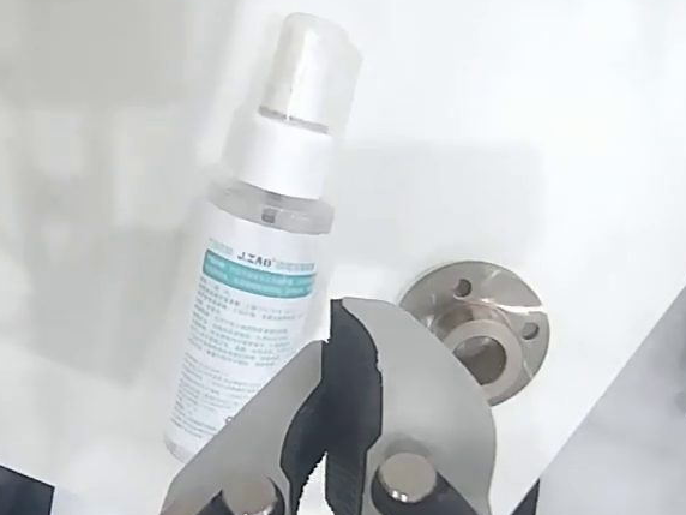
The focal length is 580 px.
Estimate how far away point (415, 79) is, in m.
0.180
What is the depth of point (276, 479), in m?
0.094
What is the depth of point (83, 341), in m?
0.225
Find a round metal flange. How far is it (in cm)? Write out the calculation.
Location: (482, 312)
Endpoints: (439, 268), (537, 374)
Apparent size = √((537 − 439)² + (374 − 268)²) = 144 px
Actual size ≈ 5.2 cm
Distance = focal length × actual size ÷ apparent size = 580 × 5.2 ÷ 144 = 20.9 cm
